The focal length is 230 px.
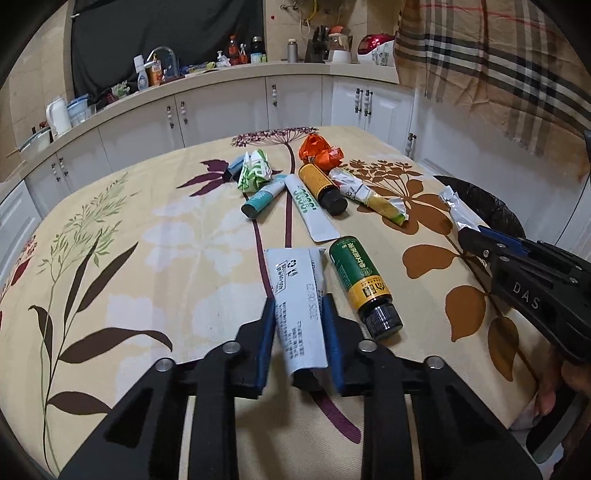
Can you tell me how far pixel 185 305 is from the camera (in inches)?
5.55

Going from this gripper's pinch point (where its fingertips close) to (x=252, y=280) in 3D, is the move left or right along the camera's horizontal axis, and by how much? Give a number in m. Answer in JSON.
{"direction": "left", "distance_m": 0.032}

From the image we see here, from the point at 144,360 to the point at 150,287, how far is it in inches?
2.42

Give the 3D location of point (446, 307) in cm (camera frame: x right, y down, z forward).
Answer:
(10.6, 4.2, 13.3)

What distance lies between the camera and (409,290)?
0.146 metres

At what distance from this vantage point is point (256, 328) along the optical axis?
3.68 inches

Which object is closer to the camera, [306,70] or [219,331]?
[219,331]

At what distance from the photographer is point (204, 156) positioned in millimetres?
341

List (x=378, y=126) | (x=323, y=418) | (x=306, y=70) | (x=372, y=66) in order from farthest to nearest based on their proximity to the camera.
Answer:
(x=306, y=70) > (x=378, y=126) > (x=372, y=66) > (x=323, y=418)

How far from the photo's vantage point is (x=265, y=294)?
0.149 m

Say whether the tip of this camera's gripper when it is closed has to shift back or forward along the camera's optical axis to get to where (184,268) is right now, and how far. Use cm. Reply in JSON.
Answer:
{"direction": "forward", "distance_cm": 3.4}

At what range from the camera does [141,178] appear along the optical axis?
30.4 centimetres

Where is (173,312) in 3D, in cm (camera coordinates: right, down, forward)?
(-8.7, 4.5, 13.6)

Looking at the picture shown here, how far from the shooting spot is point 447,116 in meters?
0.475

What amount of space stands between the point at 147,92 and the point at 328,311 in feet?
3.819

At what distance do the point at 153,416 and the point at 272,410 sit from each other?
70mm

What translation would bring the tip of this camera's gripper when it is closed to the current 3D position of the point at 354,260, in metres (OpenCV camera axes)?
(0.035, -0.027, 0.010)

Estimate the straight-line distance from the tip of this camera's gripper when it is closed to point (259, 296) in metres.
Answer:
0.032

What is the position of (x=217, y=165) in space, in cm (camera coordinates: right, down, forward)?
(-12.0, -12.3, 30.5)

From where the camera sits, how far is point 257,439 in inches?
3.21

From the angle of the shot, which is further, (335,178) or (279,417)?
(335,178)

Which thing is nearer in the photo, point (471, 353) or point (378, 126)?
point (471, 353)

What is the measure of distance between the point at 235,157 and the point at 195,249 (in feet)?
0.662

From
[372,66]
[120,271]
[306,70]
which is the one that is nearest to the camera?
[120,271]

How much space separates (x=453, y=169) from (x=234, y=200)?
2.085 feet

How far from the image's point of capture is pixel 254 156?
26.0cm

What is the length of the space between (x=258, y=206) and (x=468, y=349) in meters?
0.205
